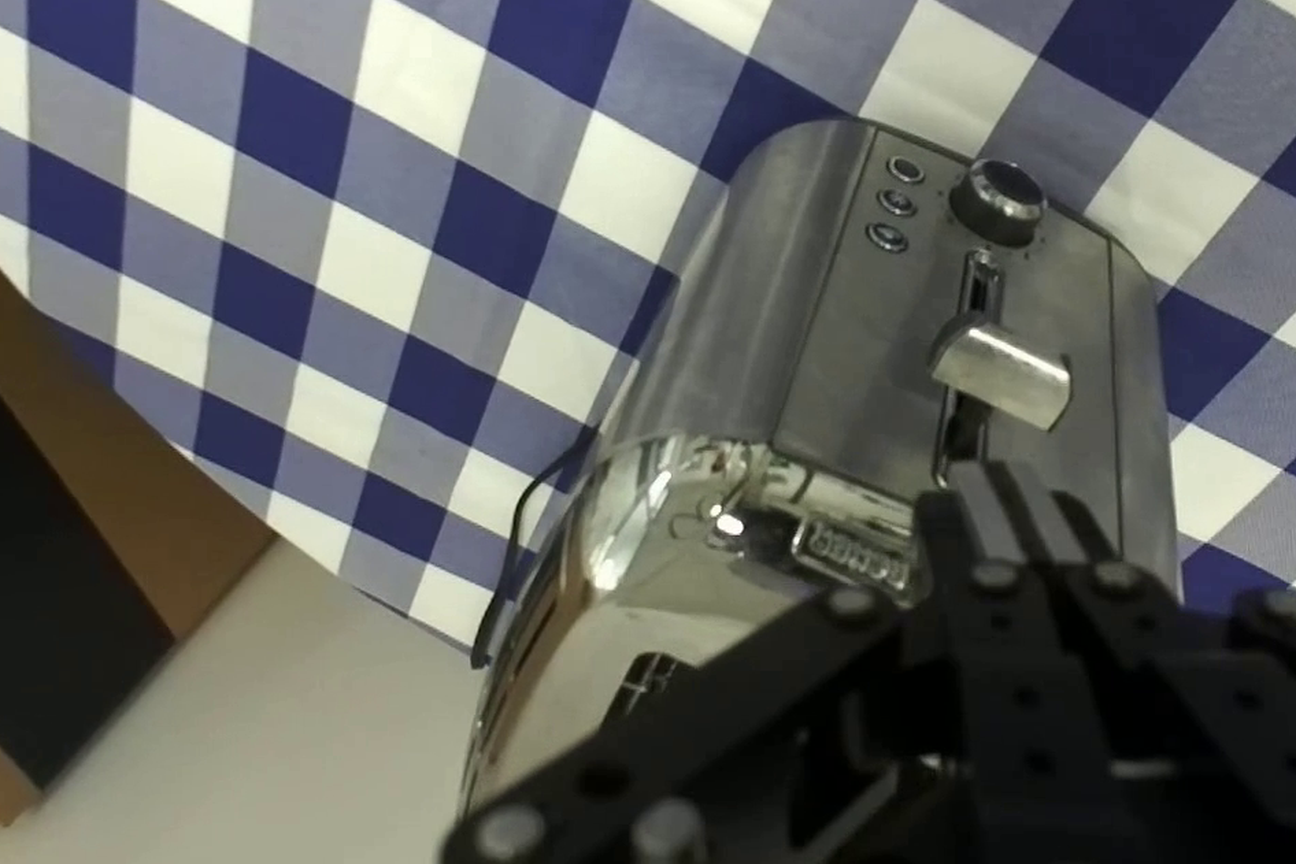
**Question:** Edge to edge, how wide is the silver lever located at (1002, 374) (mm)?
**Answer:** 16mm

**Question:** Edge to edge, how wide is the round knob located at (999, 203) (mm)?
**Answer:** 26mm

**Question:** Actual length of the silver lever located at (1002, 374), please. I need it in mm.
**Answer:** 30mm

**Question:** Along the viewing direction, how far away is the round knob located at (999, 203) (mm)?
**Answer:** 284mm

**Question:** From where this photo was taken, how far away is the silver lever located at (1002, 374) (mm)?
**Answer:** 215mm

